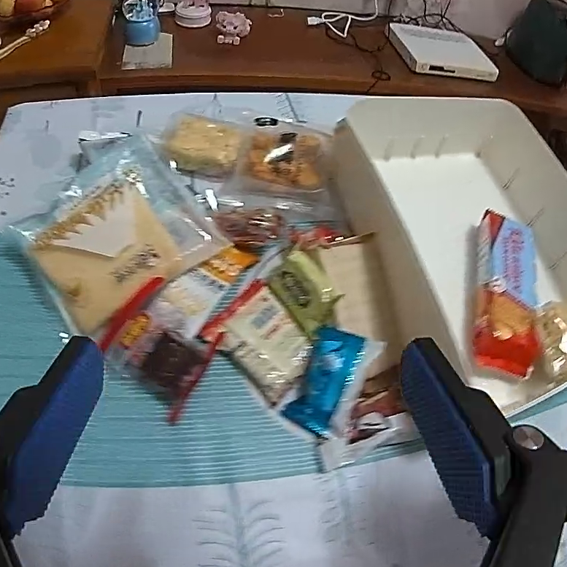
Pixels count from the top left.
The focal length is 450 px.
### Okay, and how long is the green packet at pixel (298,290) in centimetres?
6.7 cm.

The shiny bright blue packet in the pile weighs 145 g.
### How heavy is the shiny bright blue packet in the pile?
145 g

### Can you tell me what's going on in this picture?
A gripper's two jaws reach over a table with a pile of assorted packaged snacks beside a white bin that holds a couple more packets.

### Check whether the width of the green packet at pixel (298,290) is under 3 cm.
No.

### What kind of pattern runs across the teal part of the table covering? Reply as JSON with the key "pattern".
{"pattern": "thin stripes"}

